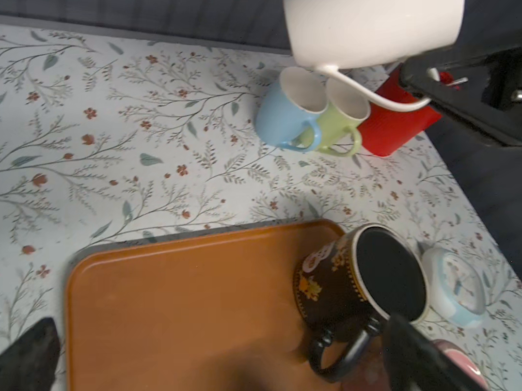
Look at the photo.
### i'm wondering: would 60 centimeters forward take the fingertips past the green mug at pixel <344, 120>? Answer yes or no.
Yes.

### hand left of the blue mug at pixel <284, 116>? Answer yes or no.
Yes.

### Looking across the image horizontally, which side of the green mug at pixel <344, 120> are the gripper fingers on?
Left.

